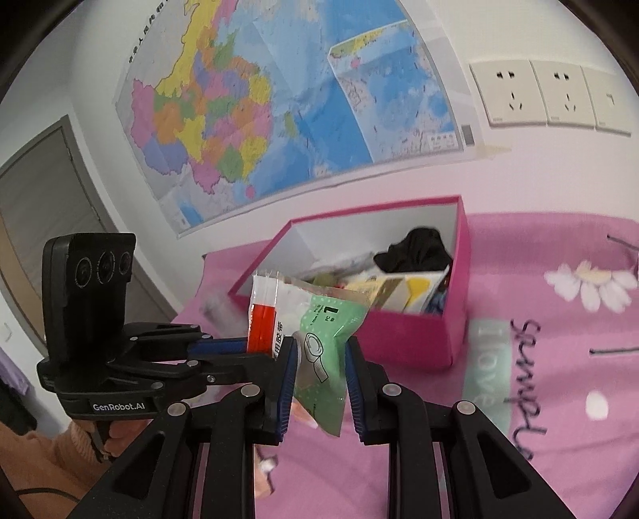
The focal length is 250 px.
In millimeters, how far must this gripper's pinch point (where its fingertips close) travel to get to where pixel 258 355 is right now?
39

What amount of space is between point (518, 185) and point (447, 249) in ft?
0.466

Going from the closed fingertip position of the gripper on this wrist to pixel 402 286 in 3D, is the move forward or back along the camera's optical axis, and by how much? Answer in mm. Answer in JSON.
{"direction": "forward", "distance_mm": 95}

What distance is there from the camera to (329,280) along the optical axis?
1.032ft

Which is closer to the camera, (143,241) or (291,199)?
(291,199)

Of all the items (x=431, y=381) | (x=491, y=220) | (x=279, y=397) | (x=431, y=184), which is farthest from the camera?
(x=431, y=184)

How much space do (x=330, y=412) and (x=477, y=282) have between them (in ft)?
0.845

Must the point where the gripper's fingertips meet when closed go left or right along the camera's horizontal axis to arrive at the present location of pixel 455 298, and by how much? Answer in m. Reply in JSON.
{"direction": "right", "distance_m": 0.107}

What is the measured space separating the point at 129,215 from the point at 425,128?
4.462 ft

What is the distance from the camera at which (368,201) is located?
37.3 cm

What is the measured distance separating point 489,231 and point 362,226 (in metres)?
0.185

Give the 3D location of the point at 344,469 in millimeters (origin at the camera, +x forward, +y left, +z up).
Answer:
(171, -20, -168)

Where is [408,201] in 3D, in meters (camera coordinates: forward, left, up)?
(0.283, -0.109, 0.099)

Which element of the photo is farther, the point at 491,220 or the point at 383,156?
the point at 383,156

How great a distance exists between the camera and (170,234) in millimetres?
832

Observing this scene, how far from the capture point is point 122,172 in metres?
0.733

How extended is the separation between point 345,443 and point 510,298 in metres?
0.241

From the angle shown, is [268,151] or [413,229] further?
[268,151]

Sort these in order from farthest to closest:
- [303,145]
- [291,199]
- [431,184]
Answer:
[291,199] → [303,145] → [431,184]

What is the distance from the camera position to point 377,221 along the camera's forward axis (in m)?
0.330

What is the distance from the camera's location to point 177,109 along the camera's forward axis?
1.299 ft

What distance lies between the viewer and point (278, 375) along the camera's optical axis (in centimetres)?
8.7

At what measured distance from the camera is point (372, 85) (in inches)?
9.50

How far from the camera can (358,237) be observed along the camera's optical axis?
14.54 inches

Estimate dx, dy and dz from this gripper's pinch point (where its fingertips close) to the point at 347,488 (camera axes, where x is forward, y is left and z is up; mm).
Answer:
(25, -21, -141)

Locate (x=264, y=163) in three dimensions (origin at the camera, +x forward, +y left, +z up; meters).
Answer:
(0.411, 0.105, 0.217)

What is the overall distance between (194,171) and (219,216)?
0.140 meters
